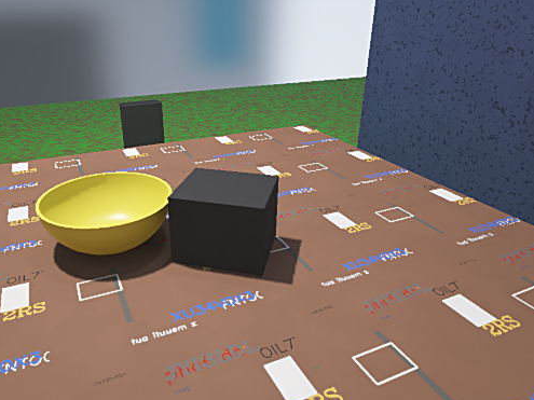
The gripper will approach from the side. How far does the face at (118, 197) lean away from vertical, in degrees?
34
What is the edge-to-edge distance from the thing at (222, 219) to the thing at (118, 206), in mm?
13
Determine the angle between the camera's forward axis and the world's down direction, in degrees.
65
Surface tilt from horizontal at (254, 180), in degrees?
0
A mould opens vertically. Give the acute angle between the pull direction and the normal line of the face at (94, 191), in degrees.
67
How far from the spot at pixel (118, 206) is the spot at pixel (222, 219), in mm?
174
